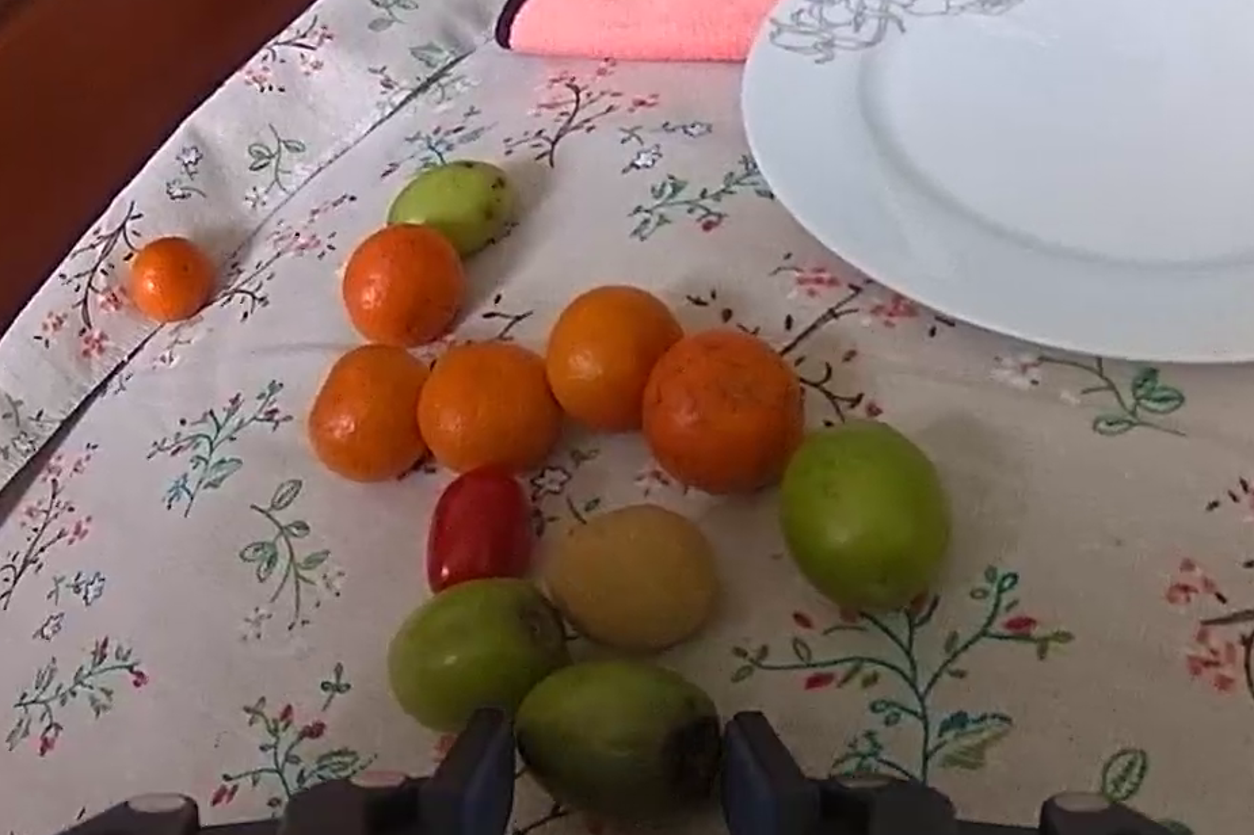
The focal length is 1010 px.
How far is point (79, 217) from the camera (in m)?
0.346
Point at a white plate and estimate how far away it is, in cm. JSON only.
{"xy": [1117, 121], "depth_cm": 21.8}
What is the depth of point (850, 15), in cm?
26.4
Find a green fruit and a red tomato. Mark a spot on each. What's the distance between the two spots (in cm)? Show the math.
Green fruit: at (862, 488), depth ≈ 16.3 cm
Red tomato: at (486, 519), depth ≈ 20.4 cm
Offset in the image plane ≈ 6.7 cm
Depth offset = 20.4 - 16.3 = 4.1 cm
Straight-line distance = √(offset in the image plane² + depth offset²) = √(6.7² + 4.1²) = 7.9 cm
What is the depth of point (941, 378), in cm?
19.9
